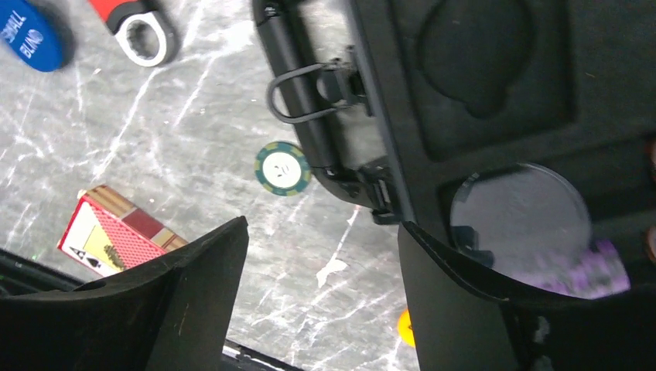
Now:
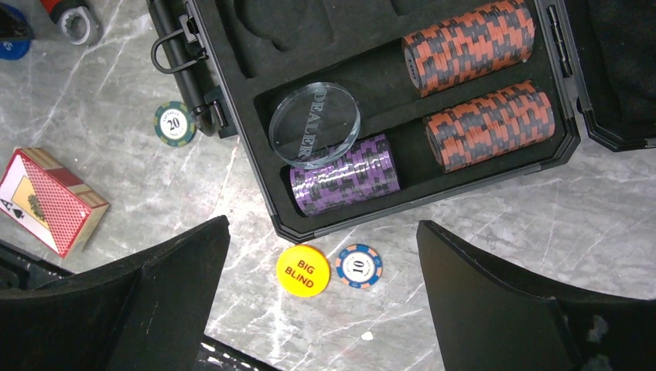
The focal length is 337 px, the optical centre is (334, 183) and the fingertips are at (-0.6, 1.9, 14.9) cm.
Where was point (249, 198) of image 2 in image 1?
[372, 254]
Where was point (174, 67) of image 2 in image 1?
[298, 115]
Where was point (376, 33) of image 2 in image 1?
[641, 117]
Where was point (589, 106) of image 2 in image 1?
out of view
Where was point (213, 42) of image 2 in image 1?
[389, 110]
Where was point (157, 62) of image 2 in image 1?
[274, 107]
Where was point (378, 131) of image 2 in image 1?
[601, 235]
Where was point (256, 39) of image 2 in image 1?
[442, 99]
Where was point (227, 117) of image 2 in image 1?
[394, 202]
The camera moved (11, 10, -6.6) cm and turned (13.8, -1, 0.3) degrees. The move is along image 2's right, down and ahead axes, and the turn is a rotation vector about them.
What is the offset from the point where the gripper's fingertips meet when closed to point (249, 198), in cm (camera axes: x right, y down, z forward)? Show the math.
Same point in image 1: (372, 254)
Lens distortion: small
Corrected for the turn = (372, 254) rotated by (-13.8, 1, -0.3) degrees = (382, 345)
Parallax in y = 345 - 198 = 147 px
Pixels from centre = 345 - 183 = 162 px
Depth = (focal length * move down - pixels from centre * move ahead) / parallax = (337 * 10 - 162 * (-6.6)) / 147 = (3370 - (-1069.2)) / 147 = 4439.2 / 147 = 30.2 cm
Right of the camera = (x - centre x) * depth / focal length = (249 - 334) * 30.2 / 337 = -7.6 cm
Down from the camera = (y - centre y) * depth / focal length = (198 - 183) * 30.2 / 337 = 1.3 cm
Offset = (right, down, depth) - fingertips = (-7.6, 1.3, 30.2) - (-0.6, 1.9, 14.9) = (-7.0, -0.6, 15.3) cm
Between the fingers? no
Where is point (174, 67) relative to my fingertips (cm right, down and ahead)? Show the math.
Same point in image 1: (298, 115)
Lens distortion: small
Corrected for the turn = (298, 115) rotated by (-13.8, 1, -0.3) degrees = (304, 197)
Parallax in x = 304 - 174 = 130 px
Pixels from centre = 304 - 334 = -30 px
Depth = (focal length * move right - pixels from centre * move ahead) / parallax = (337 * 11 - (-30) * (-6.6)) / 130 = (3707 - 198) / 130 = 3509 / 130 = 27.0 cm
Right of the camera = (x - centre x) * depth / focal length = (174 - 334) * 27.0 / 337 = -12.8 cm
Down from the camera = (y - centre y) * depth / focal length = (67 - 183) * 27.0 / 337 = -9.3 cm
Offset = (right, down, depth) - fingertips = (-12.8, -9.3, 27.0) - (-0.6, 1.9, 14.9) = (-12.2, -11.2, 12.1) cm
Between the fingers? no
